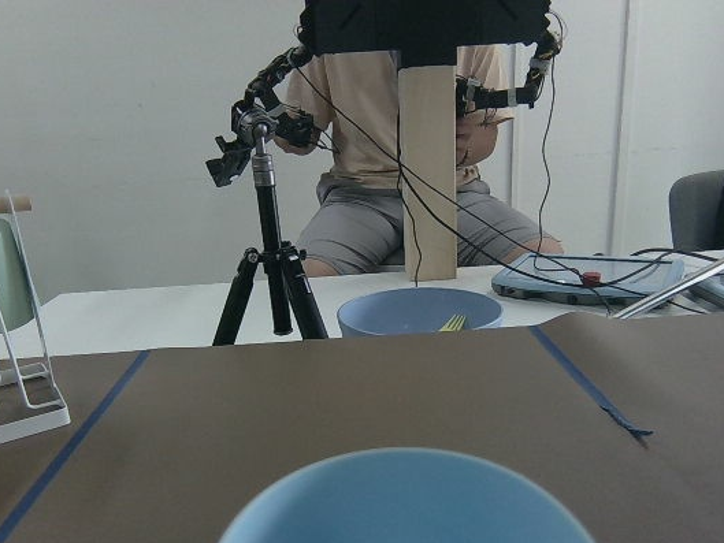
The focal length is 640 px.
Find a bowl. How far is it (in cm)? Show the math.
Pixel: (404, 311)
Edge pixels: (337, 315), (499, 305)
Size in pixels = √((499 − 337)² + (315 − 305)²) = 162 px
Physical size ≈ 19.6 cm
Distance = focal length × physical size ÷ size in pixels = 640 × 19.6 ÷ 162 = 77.4 cm
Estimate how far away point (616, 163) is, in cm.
250.5
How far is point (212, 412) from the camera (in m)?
0.510
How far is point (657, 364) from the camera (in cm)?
55.0
